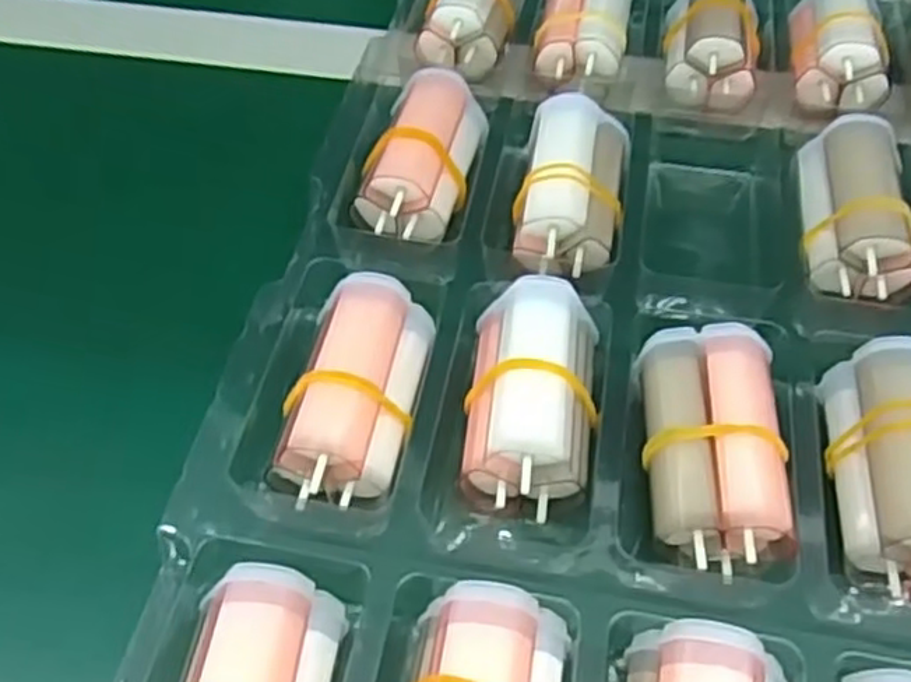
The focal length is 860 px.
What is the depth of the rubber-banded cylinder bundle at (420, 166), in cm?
31.1
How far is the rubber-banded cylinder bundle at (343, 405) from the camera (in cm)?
25.1
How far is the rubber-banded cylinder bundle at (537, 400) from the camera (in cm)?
25.1
